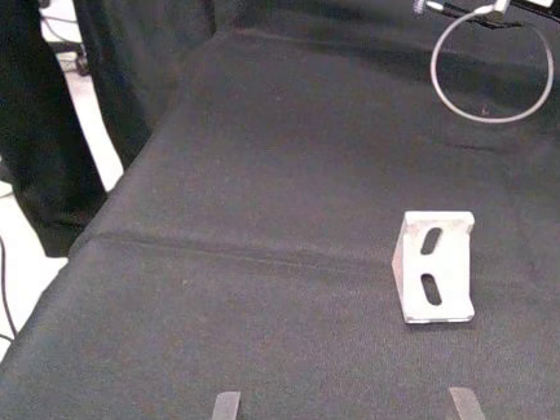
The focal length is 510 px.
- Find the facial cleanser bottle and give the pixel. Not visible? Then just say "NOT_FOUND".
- NOT_FOUND
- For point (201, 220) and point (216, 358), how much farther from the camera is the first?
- 6.4 cm
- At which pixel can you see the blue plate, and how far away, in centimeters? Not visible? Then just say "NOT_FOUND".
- NOT_FOUND
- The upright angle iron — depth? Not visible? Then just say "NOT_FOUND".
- 26.6 cm
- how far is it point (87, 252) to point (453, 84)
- 31.8 cm
